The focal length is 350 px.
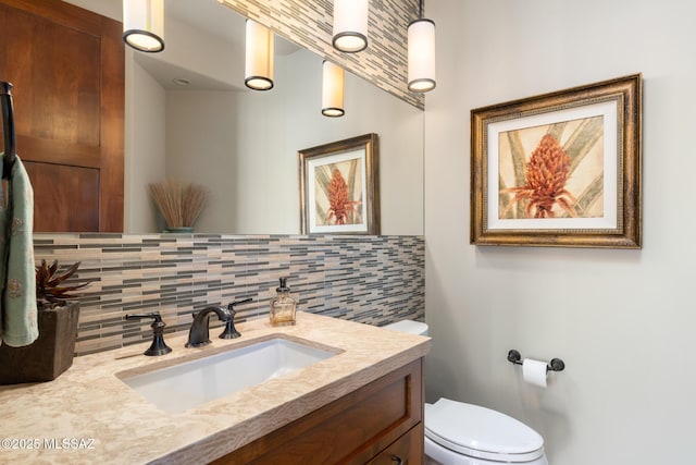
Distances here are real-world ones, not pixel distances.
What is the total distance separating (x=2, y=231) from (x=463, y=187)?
70.5 inches

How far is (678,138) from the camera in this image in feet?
4.42

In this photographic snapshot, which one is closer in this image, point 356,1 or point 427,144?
point 356,1

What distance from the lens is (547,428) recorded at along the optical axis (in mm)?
1640

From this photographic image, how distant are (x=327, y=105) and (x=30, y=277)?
120 centimetres

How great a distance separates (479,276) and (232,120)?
4.60ft

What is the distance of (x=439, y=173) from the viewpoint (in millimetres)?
1981

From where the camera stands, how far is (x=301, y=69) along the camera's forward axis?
4.49 feet

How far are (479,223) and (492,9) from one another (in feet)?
3.62

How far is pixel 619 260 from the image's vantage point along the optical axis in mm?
1468

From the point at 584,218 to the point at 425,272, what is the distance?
826 millimetres

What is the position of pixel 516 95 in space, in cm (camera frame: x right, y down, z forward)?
(83, -67, 173)

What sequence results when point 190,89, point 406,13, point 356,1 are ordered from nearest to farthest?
1. point 190,89
2. point 356,1
3. point 406,13

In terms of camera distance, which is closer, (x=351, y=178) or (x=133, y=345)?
(x=133, y=345)

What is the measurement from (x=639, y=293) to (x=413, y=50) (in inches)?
55.0

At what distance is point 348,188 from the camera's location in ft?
5.47

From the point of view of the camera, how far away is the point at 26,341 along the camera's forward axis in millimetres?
535

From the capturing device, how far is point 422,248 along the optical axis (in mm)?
2023

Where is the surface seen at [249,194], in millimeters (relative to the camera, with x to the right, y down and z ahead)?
(-328, -127, 1174)

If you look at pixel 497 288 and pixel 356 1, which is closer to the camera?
pixel 356 1

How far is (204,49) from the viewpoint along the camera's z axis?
105 centimetres

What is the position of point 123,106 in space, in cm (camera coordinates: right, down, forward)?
(-56, -31, 87)

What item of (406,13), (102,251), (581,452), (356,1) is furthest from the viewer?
(406,13)
